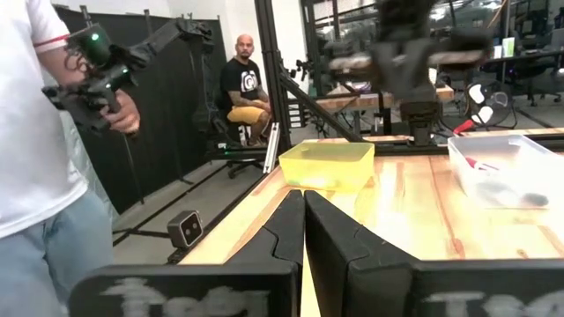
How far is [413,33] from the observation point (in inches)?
12.77

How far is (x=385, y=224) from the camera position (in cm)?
44.7

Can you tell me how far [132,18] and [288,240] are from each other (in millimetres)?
3007

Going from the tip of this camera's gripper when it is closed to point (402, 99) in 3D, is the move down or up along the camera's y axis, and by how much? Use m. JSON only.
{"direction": "up", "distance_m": 0.083}

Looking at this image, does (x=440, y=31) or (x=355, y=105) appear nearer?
(x=440, y=31)

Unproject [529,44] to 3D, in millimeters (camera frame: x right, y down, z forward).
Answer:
(2963, -1372, 3395)

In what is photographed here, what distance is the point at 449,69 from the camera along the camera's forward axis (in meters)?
0.334

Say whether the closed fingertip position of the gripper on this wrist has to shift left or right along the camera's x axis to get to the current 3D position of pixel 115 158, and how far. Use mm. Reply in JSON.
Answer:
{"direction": "left", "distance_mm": 1351}

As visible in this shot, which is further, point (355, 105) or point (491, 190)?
point (355, 105)

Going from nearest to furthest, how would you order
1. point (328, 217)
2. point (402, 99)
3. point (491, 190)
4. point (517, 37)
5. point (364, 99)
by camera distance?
point (328, 217), point (402, 99), point (491, 190), point (364, 99), point (517, 37)

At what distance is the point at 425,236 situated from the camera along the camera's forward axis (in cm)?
40.4

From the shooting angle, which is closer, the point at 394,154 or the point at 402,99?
the point at 402,99

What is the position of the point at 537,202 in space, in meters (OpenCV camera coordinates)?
(0.384, 0.065, 0.426)

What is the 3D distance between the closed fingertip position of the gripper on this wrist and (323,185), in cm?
48.7

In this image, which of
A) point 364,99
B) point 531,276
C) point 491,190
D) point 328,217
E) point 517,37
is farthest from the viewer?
point 517,37

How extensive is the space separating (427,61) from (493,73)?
404.2cm

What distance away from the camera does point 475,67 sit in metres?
0.329

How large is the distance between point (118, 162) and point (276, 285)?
2652 millimetres

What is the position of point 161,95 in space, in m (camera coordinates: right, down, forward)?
(-1.132, -0.602, 2.702)

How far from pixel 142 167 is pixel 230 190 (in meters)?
0.803

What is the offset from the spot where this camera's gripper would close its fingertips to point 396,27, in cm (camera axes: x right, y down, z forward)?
(12.2, -17.1, 22.1)

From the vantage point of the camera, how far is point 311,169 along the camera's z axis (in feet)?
1.915

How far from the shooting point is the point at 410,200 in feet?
1.655

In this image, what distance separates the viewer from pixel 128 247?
1932mm

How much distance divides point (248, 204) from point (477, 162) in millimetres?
477

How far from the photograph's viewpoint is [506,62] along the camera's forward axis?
3.360 meters

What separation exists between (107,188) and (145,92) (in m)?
0.903
